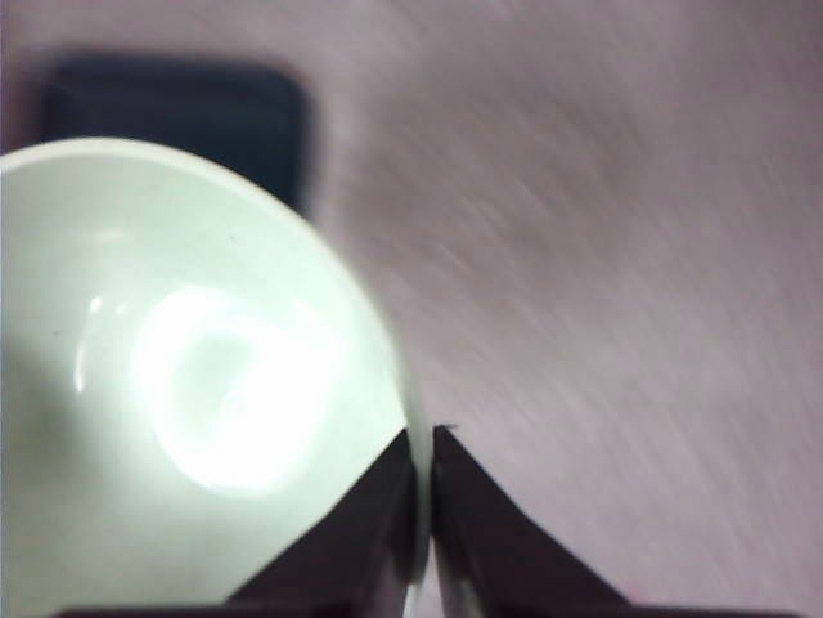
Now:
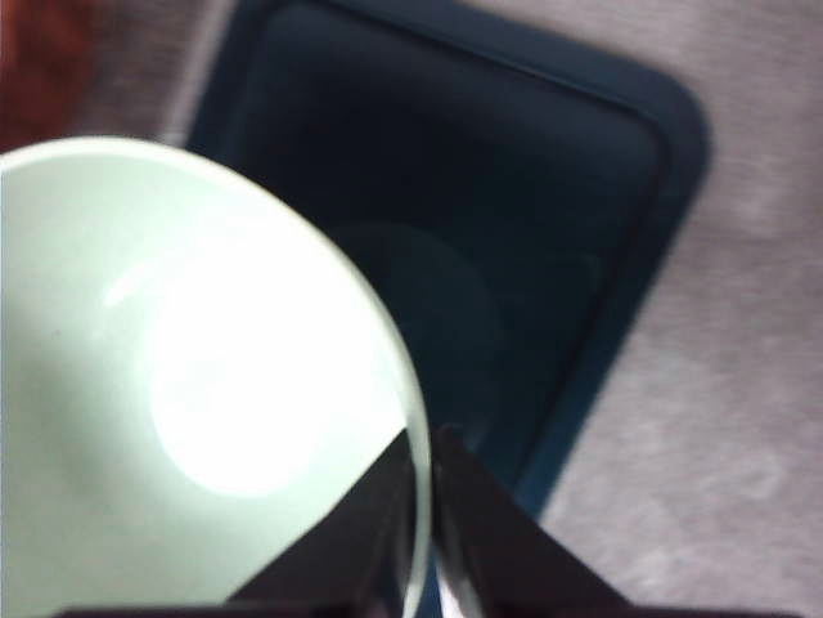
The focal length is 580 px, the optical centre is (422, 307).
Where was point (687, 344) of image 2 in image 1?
[349, 233]
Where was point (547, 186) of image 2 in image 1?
[251, 161]
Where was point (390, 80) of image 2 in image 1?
[154, 122]
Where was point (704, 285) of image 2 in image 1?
[350, 197]
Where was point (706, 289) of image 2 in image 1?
[351, 198]
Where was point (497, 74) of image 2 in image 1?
[211, 104]
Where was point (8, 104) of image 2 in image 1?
out of view
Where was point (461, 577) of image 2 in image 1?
on the gripper
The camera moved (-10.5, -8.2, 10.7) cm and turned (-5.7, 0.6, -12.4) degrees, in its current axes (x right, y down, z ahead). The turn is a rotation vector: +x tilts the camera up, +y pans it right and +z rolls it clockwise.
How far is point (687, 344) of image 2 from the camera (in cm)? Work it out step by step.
Match in image 1: (349, 233)
Lens distortion: small
Without the rotation = (349, 233) rotated by (5.7, -0.6, 12.4) degrees = (366, 159)
Shift in x = 366 - 687 = -321 px
Pixels from centre = 366 - 422 = -56 px
Depth = (focal length * move right - pixels from centre * move ahead) / shift = (580 * (-10.5) - (-56) * 10.7) / (-321) = (-6090 - (-599.2)) / (-321) = -5490.8 / (-321) = 17.1 cm
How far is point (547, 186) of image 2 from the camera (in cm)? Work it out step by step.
Match in image 1: (251, 161)
Lens distortion: small
Without the rotation = (251, 161) rotated by (5.7, -0.6, 12.4) degrees = (282, 62)
Shift in x = 282 - 547 = -265 px
Pixels from centre = 282 - 422 = -140 px
Depth = (focal length * move right - pixels from centre * move ahead) / shift = (580 * (-10.5) - (-140) * 10.7) / (-265) = (-6090 - (-1498)) / (-265) = -4592 / (-265) = 17.3 cm
